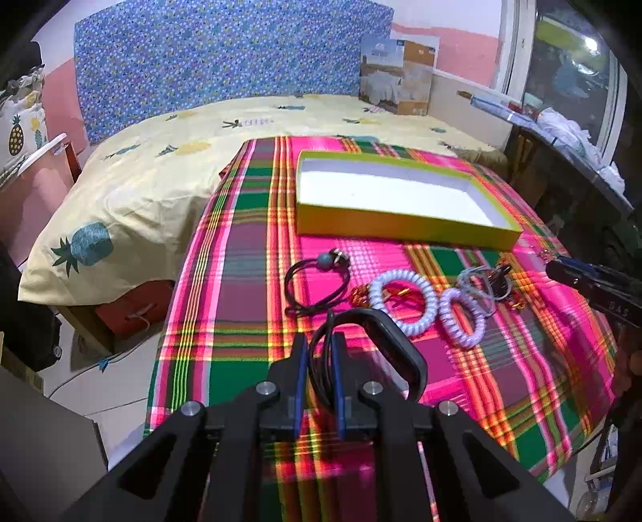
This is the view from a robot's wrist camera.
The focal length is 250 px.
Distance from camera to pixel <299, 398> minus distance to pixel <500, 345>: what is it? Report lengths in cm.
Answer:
-9.0
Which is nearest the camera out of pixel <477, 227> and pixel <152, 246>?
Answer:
pixel <477, 227>
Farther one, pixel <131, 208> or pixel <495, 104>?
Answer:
pixel <495, 104>
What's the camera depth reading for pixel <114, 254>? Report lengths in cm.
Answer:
38.7
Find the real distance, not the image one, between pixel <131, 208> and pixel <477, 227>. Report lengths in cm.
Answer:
57.7
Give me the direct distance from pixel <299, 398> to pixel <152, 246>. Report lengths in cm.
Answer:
50.1
